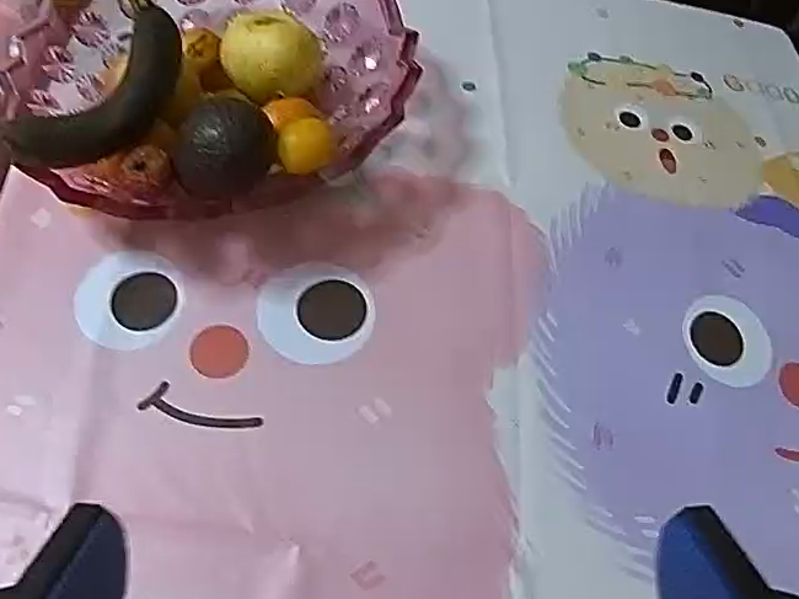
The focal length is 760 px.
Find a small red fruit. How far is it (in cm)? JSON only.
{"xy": [146, 164], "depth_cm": 41.7}
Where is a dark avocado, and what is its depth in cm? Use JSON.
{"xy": [220, 148], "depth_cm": 39.0}
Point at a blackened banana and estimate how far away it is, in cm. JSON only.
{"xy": [116, 96], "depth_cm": 41.3}
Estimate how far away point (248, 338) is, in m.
0.43
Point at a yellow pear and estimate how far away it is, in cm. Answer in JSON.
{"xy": [269, 55], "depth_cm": 46.5}
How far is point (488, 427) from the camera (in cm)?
41.8
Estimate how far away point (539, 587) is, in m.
0.37
